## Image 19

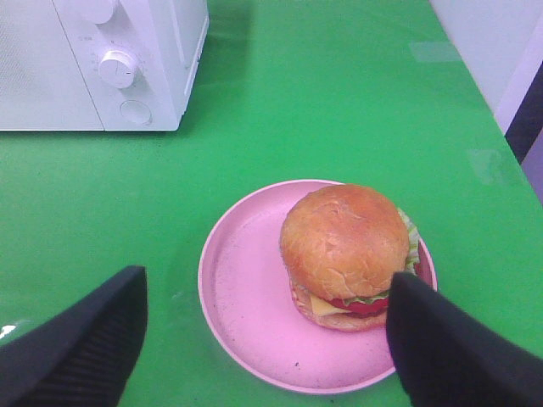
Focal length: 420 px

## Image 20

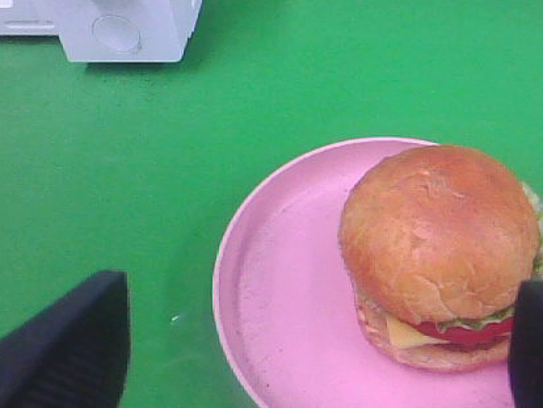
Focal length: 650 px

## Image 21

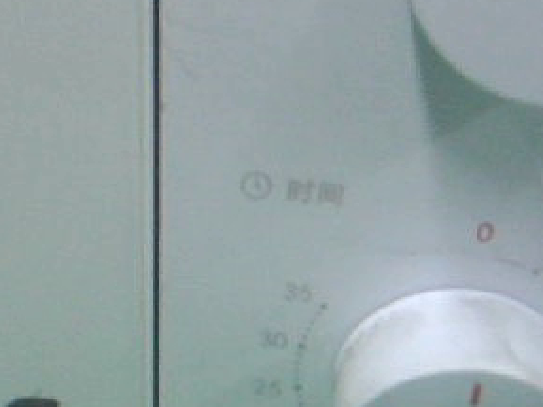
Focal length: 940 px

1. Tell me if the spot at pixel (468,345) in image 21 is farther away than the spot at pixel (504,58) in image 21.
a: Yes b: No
a
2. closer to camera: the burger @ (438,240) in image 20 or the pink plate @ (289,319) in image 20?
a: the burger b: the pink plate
a
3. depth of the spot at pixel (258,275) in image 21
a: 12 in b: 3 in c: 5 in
c
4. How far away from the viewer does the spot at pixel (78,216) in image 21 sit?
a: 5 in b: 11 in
a
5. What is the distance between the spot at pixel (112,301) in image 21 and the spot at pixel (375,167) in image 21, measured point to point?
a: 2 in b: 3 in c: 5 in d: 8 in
a
